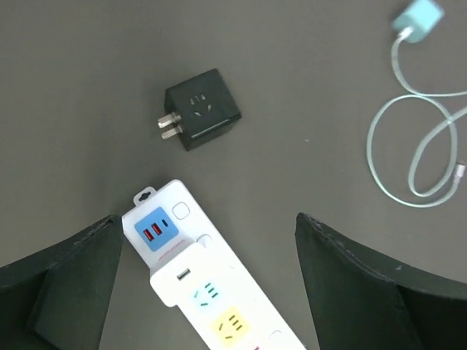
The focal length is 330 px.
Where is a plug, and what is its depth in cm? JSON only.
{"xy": [202, 112], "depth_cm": 32.5}
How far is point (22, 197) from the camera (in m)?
0.343
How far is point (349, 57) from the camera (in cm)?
42.4
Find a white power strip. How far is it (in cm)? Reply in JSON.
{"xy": [198, 276], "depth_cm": 27.9}
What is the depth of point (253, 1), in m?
0.412
